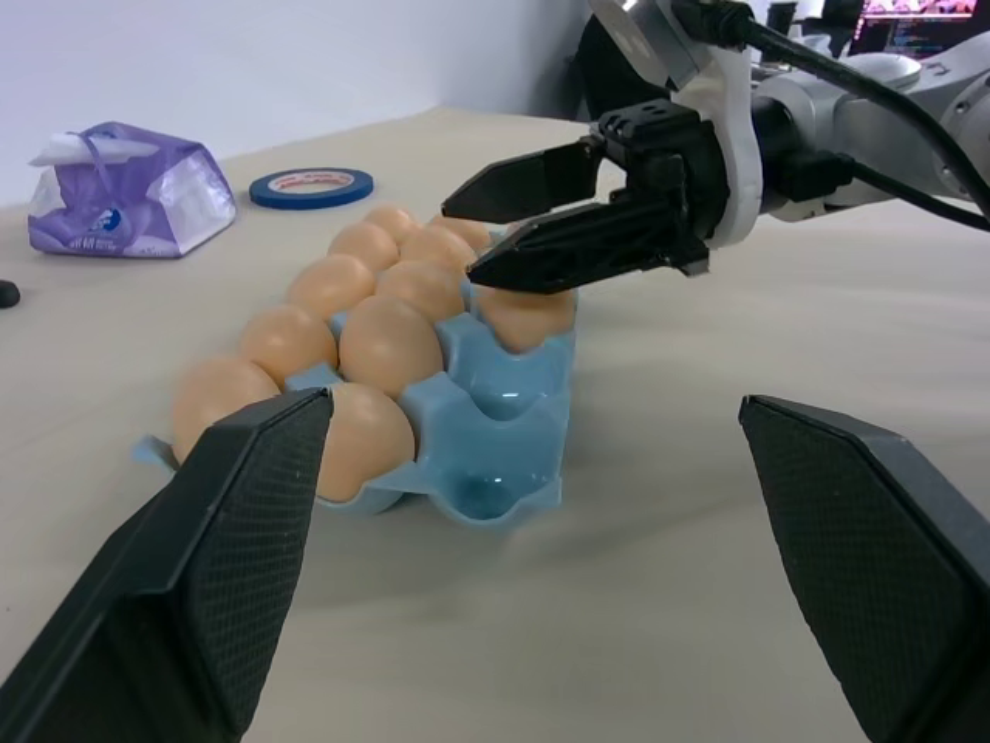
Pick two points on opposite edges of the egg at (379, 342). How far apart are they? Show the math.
Physical size ≈ 3.9 cm
Edge pixels: (343, 328), (443, 367)
Size in pixels = √((443 − 343)² + (367 − 328)²) = 107 px
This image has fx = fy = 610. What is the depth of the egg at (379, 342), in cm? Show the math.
Distance = focal length × physical size / size in pixels = 610 × 3.9 / 107 = 22.2 cm
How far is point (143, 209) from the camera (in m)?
0.420
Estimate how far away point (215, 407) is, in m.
0.199
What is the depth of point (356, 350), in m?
0.219
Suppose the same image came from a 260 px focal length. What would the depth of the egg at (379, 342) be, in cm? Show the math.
Distance = focal length × physical size / size in pixels = 260 × 3.9 / 107 = 9.5 cm
